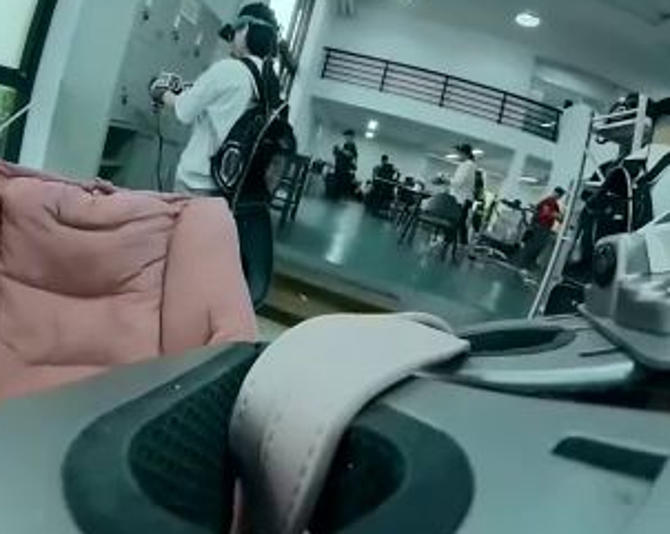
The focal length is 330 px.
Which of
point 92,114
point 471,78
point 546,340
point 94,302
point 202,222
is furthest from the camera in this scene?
point 471,78

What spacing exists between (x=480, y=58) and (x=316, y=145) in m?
2.367

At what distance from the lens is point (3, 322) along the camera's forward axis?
447 mm

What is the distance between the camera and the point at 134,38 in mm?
1205

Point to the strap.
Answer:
[309, 395]

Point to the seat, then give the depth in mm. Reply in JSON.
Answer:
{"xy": [58, 282], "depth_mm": 530}

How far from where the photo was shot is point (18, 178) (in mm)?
466

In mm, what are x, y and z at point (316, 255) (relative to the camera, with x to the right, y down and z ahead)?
(-157, -91, 2911)

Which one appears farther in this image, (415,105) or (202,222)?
(415,105)

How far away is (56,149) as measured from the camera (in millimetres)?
1349

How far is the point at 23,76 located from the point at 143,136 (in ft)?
2.839

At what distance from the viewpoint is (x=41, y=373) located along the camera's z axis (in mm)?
492

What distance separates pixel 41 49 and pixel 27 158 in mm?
686

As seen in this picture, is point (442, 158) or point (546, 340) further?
point (442, 158)

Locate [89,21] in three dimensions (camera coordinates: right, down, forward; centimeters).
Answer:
(-126.4, -126.6, 114.7)

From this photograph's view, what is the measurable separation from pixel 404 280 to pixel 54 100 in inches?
115.73

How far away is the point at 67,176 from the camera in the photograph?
138.0cm

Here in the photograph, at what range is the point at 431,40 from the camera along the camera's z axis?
11.926 feet

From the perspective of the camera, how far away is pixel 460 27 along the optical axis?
11.525 feet
